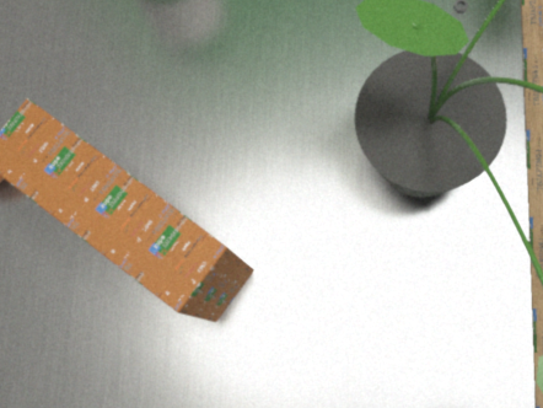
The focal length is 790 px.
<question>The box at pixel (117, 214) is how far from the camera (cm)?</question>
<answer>62</answer>
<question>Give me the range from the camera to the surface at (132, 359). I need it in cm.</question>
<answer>76</answer>
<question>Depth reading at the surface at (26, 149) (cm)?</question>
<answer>64</answer>
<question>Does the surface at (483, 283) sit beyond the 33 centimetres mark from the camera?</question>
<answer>Yep</answer>
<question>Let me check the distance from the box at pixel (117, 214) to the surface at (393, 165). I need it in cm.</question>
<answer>22</answer>
